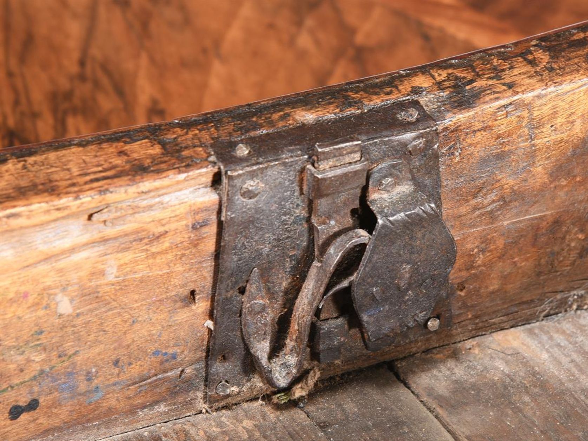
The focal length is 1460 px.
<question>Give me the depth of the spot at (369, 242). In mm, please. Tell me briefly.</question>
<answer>Estimated at 757 millimeters.</answer>
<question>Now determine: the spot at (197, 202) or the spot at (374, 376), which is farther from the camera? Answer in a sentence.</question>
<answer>The spot at (374, 376) is more distant.</answer>
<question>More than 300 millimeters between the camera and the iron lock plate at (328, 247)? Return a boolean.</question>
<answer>true</answer>
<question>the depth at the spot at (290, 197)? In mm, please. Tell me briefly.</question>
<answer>743 millimeters or so.</answer>
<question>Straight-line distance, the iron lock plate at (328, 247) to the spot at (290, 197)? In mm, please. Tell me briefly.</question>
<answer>Close to 36 millimeters.</answer>
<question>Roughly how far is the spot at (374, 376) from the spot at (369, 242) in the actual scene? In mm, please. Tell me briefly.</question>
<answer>~116 millimeters</answer>
